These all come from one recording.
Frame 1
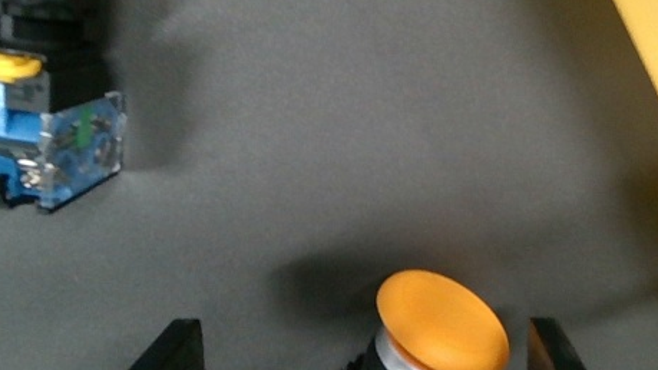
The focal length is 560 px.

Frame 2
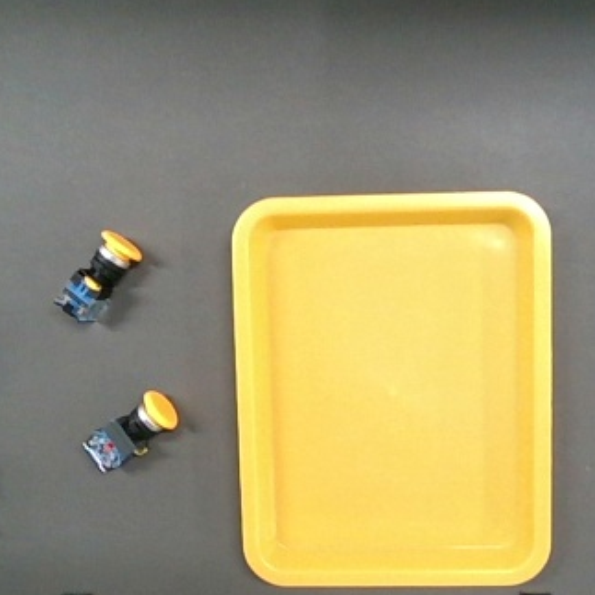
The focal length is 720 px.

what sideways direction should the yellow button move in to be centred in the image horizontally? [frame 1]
left

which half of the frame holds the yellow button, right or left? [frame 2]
left

